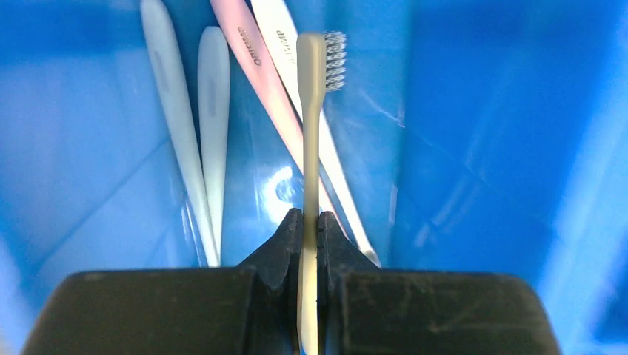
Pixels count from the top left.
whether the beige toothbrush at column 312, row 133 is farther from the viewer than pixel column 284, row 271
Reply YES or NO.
YES
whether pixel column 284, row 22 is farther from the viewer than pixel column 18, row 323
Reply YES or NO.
YES
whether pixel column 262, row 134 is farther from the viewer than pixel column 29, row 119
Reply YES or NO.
YES
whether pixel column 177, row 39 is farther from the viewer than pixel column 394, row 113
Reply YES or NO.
NO
